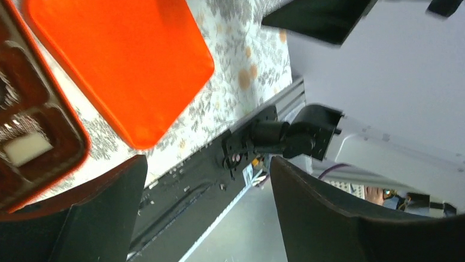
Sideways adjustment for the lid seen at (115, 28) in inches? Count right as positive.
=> -3.9
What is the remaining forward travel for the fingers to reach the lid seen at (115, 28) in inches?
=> 6.5
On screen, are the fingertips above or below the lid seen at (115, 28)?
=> below
